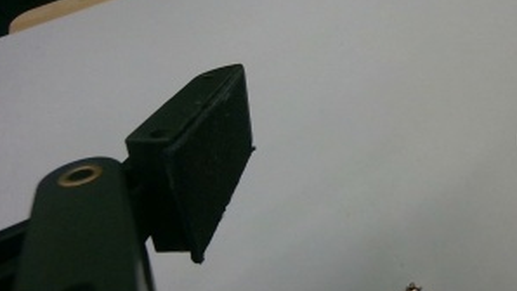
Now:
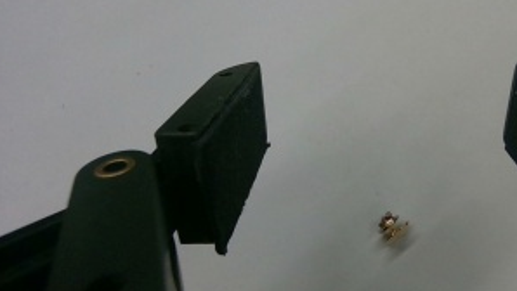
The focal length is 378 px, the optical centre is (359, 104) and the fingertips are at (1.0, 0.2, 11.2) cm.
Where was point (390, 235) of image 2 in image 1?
out of view
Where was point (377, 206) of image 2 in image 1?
[400, 277]
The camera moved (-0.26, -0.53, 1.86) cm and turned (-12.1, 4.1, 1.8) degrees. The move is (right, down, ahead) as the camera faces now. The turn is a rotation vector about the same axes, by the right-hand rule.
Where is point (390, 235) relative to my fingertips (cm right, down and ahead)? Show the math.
Same point in image 1: out of view, so can't triangulate
Estimated depth: about 16.8 cm
Right of the camera = (x - centre x) * depth / focal length = (390 - 359) * 16.8 / 378 = 1.4 cm
Down from the camera = (y - centre y) * depth / focal length = (235 - 104) * 16.8 / 378 = 5.8 cm
Offset = (right, down, depth) - fingertips = (1.4, 5.8, 16.8) - (1.0, 0.2, 11.2) = (0.4, 5.6, 5.6) cm
Between the fingers? no
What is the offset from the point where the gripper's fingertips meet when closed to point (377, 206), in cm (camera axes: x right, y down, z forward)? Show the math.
Same point in image 1: (400, 277)
Lens distortion: small
Corrected for the turn = (400, 277) rotated by (12.1, -4.1, -1.8) degrees = (375, 186)
Shift in y = 186 - 206 = -20 px
Pixels from centre = 186 - 104 = 82 px
Depth = (focal length * move down - pixels from centre * move ahead) / shift = (378 * (-0.53) - 82 * 1.86) / (-20) = (-200.34 - 152.52) / (-20) = -352.86 / (-20) = 17.6 cm
Right of the camera = (x - centre x) * depth / focal length = (377 - 359) * 17.6 / 378 = 0.8 cm
Down from the camera = (y - centre y) * depth / focal length = (206 - 104) * 17.6 / 378 = 4.7 cm
Offset = (right, down, depth) - fingertips = (0.8, 4.7, 17.6) - (1.0, 0.2, 11.2) = (-0.2, 4.5, 6.4) cm
Between the fingers? no
